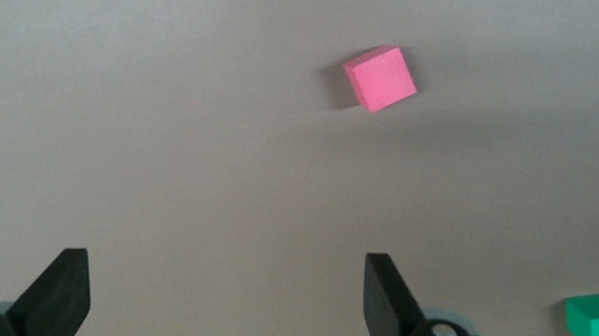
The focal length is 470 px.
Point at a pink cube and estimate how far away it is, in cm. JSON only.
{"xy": [380, 77], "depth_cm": 55.0}
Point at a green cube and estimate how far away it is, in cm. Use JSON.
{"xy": [598, 323], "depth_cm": 60.5}
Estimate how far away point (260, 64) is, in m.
0.607
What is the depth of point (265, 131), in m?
0.621
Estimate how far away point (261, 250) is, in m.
0.648
